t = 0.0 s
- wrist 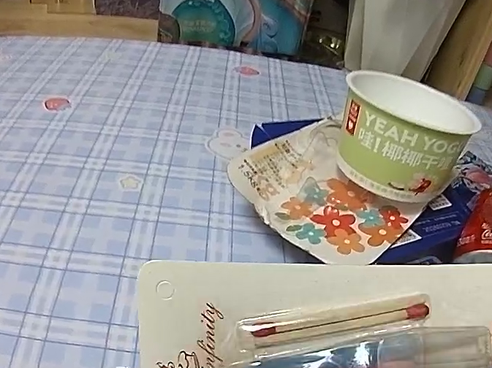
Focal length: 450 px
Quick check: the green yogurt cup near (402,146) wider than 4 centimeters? Yep
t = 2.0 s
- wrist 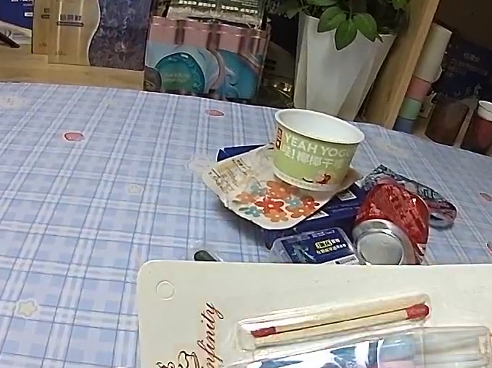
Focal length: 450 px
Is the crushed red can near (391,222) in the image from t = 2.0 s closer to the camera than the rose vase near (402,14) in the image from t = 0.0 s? Yep
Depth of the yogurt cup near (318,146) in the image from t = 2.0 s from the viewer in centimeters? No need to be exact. 39 centimeters
